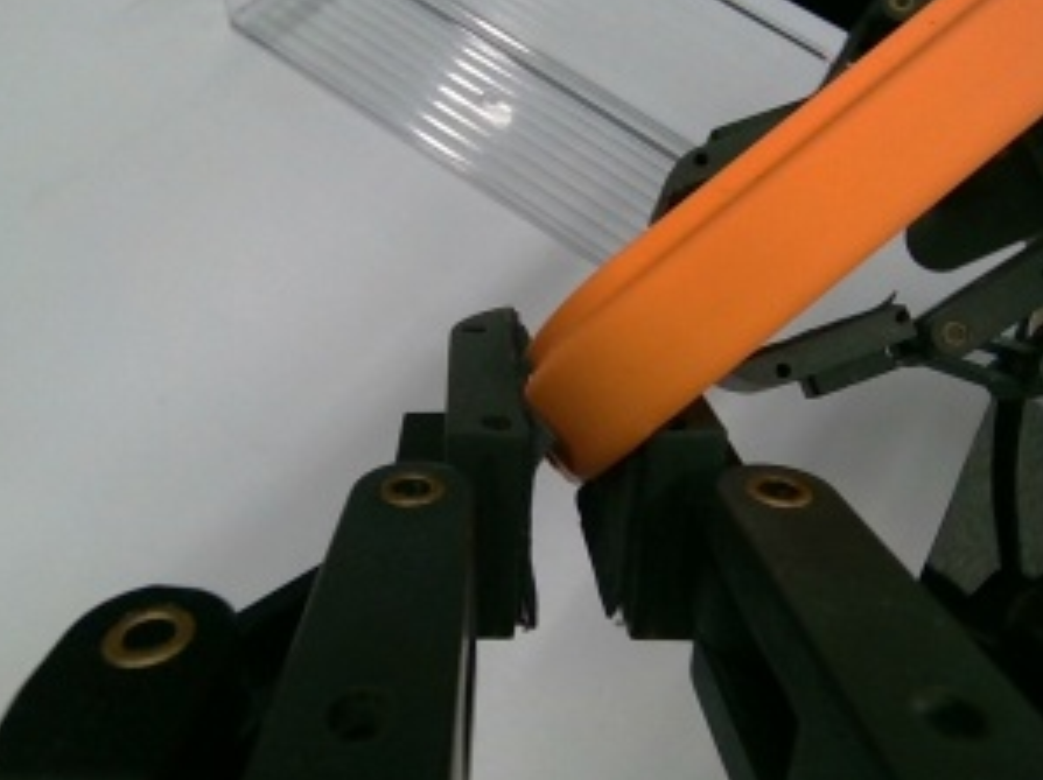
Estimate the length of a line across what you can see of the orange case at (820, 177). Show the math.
Actual size ≈ 1.7 cm
Opposite edges: (780, 128), (877, 247)
Size in pixels = √((877 - 780)² + (247 - 128)²) = 154 px
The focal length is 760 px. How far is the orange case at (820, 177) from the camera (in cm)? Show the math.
Depth = focal length · actual size / size in pixels = 760 · 1.7 / 154 = 8.4 cm
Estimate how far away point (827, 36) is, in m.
0.432
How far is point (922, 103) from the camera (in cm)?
8.2
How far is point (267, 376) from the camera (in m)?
0.285
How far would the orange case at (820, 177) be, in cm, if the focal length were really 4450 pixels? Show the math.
Depth = focal length · actual size / size in pixels = 4450 · 1.7 / 154 = 49.1 cm
